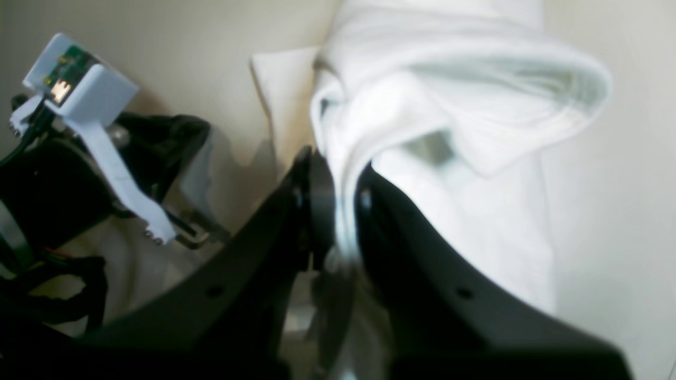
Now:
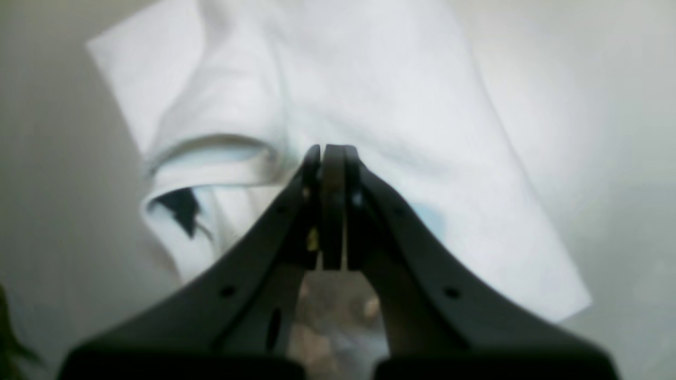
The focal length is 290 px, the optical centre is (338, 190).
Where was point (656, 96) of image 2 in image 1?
[637, 224]
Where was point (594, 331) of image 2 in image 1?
hidden
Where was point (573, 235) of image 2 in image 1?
[558, 297]
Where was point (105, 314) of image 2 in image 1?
[167, 253]
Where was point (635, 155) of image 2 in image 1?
[613, 257]
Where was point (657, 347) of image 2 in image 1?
out of view
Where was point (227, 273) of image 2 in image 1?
on the gripper
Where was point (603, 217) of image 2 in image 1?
[581, 291]
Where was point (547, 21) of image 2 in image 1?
[586, 152]
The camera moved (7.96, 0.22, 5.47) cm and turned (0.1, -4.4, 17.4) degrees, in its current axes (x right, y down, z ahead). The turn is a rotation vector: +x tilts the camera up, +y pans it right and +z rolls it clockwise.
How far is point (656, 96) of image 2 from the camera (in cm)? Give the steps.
Match in image 1: (637, 224)
Lens distortion: too large to triangulate
Depth: about 14.3 cm
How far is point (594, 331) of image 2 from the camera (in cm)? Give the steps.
Match in image 1: hidden, so can't triangulate
Depth: about 16.0 cm
